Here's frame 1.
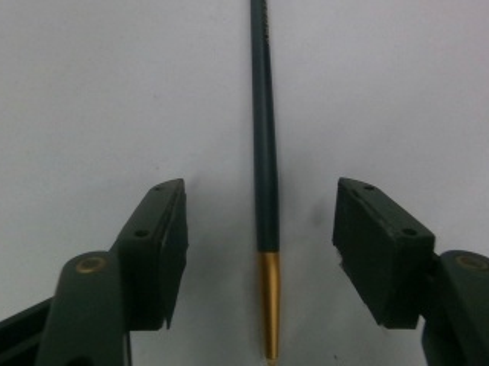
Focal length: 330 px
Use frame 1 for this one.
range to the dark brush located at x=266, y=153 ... 4.7 inches
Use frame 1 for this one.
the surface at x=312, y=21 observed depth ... 5.0 inches
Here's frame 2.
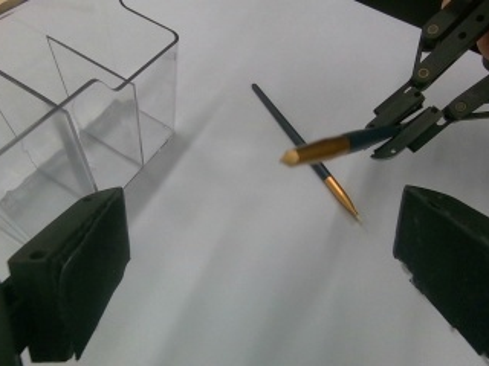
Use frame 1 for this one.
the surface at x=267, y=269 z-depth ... 4.6 inches
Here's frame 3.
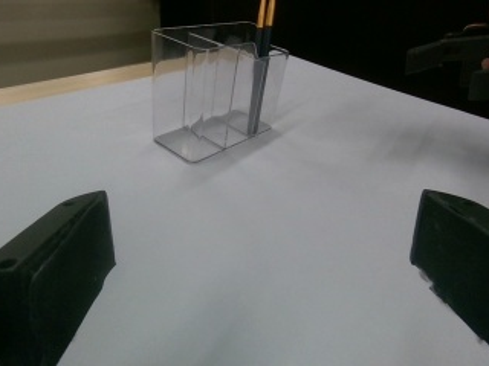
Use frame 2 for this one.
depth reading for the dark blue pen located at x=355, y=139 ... 4.6 inches
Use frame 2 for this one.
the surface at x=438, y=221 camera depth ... 3.1 inches
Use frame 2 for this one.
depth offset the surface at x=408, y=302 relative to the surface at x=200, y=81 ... -2.6 inches
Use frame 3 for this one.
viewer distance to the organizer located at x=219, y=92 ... 10.8 inches
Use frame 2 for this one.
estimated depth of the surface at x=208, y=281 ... 8.1 inches
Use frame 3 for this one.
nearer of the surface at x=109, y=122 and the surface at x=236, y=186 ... the surface at x=236, y=186
